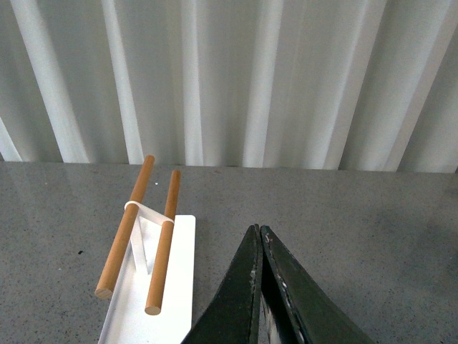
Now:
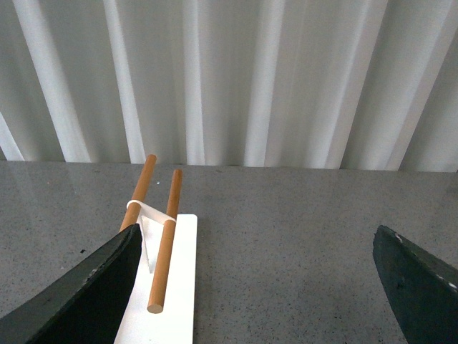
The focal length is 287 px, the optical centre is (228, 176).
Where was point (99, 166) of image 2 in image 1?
[97, 167]
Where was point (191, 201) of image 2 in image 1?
[189, 202]
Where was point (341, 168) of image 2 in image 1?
[340, 169]
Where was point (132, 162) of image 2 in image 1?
[131, 162]
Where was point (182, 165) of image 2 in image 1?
[181, 165]
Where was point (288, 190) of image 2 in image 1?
[287, 190]
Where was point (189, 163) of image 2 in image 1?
[187, 163]
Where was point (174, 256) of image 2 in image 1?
[173, 258]
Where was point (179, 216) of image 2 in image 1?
[177, 217]
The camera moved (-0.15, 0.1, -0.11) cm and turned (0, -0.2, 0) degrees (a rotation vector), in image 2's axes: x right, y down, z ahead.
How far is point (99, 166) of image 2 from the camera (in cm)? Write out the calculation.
In image 1: (97, 167)
Lens distortion: small
Corrected for the turn = (97, 167) rotated by (0, 0.2, 0) degrees = (98, 167)
Parallax in x = 98 - 99 = -1 px, too small to triangulate
Estimated depth ≈ 67.6 cm
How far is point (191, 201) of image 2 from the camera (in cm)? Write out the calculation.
In image 1: (189, 202)
Lens distortion: small
Corrected for the turn = (189, 202) rotated by (0, 0.2, 0) degrees = (190, 202)
Parallax in x = 190 - 191 = -1 px, too small to triangulate
Estimated depth ≈ 57.6 cm
